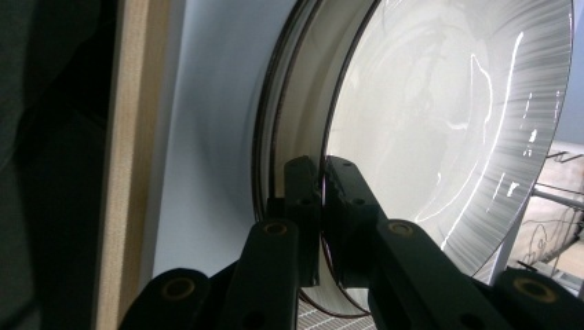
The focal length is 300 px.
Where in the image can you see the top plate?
[441, 117]

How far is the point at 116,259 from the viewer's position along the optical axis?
0.404ft

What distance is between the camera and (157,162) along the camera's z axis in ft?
0.388

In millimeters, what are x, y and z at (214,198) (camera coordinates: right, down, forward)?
(-34, 15, 132)

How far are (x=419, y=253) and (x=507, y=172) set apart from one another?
22.3cm

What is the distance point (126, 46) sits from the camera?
11.0 centimetres

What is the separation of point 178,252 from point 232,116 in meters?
0.062

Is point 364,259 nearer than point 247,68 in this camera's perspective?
Yes

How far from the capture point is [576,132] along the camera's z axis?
1327mm

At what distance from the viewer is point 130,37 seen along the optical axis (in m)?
0.110

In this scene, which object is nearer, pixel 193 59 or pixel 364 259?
pixel 364 259

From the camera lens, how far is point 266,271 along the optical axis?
0.057 m

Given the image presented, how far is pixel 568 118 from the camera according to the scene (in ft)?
4.480

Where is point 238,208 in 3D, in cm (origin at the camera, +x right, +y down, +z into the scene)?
(-2.4, 2.0, 13.5)

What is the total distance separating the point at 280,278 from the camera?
0.055 meters

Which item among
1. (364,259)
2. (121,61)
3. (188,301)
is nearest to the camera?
(188,301)

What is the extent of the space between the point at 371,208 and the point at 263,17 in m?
0.092
